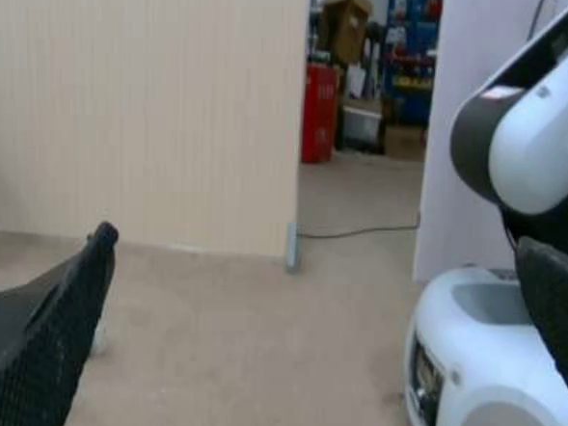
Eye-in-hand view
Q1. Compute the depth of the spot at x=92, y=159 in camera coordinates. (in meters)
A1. The camera is 1.687 meters from the spot at x=92, y=159.

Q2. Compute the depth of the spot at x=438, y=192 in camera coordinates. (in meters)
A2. The camera is 1.632 meters from the spot at x=438, y=192.

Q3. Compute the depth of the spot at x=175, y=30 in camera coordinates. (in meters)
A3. The camera is 1.628 meters from the spot at x=175, y=30.

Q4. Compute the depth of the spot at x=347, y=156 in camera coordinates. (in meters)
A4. The camera is 4.048 meters from the spot at x=347, y=156.

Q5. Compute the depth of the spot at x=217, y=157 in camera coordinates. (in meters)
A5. The camera is 1.695 meters from the spot at x=217, y=157.

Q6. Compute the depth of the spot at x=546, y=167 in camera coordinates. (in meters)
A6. The camera is 0.665 meters from the spot at x=546, y=167.

